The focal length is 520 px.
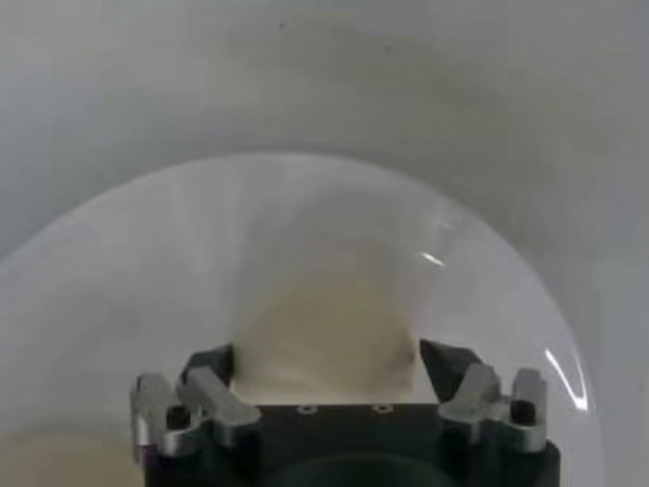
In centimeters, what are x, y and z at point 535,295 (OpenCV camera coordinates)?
(9.8, 2.4, 24.6)

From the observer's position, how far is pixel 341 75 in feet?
0.801

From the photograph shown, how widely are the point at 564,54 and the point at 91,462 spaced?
29.8 cm

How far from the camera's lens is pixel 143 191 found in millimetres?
201

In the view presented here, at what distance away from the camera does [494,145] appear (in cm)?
26.5

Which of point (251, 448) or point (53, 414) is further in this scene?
point (53, 414)

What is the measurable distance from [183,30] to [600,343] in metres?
0.265

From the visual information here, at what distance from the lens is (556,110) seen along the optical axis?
0.897 ft

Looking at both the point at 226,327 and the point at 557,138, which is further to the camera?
the point at 557,138

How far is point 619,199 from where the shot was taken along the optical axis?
11.24 inches

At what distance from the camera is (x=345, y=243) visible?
0.769 ft

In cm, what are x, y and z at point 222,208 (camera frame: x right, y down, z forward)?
(-4.2, -1.4, 21.4)

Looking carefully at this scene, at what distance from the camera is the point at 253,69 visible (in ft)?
0.767

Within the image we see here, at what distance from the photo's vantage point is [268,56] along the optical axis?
235 millimetres

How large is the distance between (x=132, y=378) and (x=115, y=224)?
0.222 ft

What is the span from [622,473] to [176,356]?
0.253 metres

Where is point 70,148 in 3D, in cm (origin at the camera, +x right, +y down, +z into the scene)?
(-10.7, -4.0, 21.6)

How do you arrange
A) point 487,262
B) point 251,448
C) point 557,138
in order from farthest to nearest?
point 557,138, point 487,262, point 251,448

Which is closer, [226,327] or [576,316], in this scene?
[226,327]

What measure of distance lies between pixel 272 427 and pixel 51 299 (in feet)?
0.355

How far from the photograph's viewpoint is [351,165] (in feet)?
0.727

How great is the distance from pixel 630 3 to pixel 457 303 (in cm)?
19.0

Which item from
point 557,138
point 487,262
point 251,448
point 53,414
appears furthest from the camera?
point 557,138
